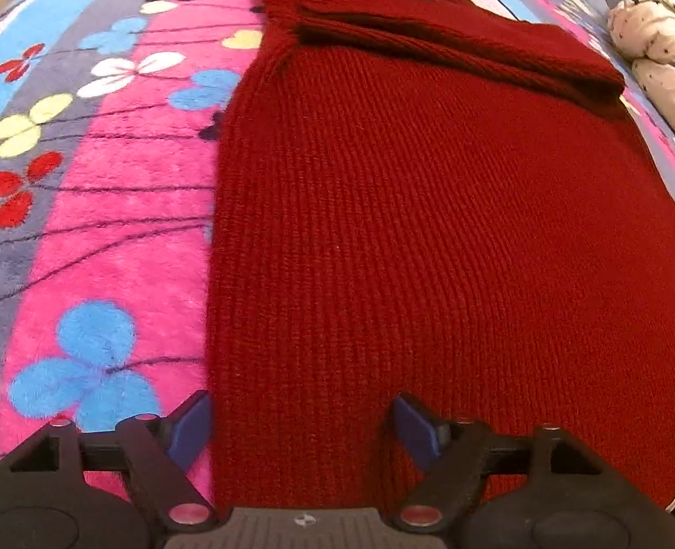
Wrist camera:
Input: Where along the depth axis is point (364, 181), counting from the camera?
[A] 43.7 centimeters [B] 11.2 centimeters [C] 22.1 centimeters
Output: [C] 22.1 centimeters
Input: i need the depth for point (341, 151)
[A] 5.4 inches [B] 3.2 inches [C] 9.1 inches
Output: [C] 9.1 inches
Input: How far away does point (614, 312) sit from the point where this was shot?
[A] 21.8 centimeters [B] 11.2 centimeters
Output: [A] 21.8 centimeters
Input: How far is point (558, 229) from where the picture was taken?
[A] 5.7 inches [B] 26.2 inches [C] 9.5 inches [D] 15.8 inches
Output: [C] 9.5 inches
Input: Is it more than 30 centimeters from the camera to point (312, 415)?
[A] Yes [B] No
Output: [B] No
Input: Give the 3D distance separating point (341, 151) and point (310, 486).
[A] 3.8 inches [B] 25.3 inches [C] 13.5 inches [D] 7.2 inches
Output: [D] 7.2 inches
